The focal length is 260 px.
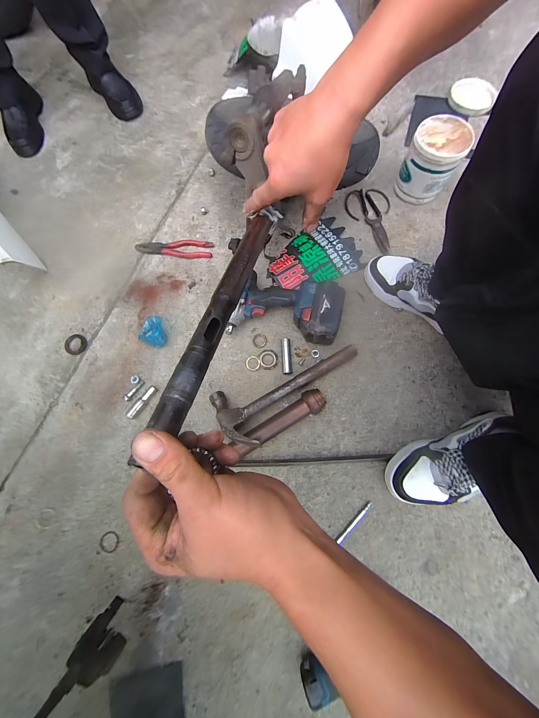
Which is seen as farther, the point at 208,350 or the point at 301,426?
the point at 301,426

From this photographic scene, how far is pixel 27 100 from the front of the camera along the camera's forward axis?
72.0 centimetres

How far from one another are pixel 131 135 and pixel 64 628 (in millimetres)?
1175

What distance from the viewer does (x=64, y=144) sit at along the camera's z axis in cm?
74.1

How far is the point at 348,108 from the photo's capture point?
0.24 meters

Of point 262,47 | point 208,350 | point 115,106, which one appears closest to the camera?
point 208,350

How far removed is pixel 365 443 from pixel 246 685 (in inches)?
17.57

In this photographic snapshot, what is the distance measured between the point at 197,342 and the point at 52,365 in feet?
1.86

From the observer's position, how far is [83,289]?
63.2cm

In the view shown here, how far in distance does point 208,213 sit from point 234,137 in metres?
0.39

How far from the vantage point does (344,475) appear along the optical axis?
0.50m

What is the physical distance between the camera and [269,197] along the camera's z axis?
12.07 inches

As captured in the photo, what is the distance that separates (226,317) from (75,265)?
635 mm

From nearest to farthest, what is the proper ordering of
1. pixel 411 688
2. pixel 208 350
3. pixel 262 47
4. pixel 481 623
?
pixel 411 688
pixel 208 350
pixel 481 623
pixel 262 47

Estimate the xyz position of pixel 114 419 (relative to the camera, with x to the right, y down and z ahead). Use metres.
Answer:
(-0.335, 0.131, 0.553)

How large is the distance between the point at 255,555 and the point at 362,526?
1.364 feet

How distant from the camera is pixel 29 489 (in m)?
0.52

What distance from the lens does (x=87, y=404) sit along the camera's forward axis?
562mm

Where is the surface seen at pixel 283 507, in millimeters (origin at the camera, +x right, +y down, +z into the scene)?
(10, 101, 174)

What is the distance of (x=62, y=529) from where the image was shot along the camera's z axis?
1.641 ft

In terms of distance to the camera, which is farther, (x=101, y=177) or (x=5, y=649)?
(x=101, y=177)

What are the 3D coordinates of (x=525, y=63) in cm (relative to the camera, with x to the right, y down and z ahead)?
(22.4, -25.8, 22.4)
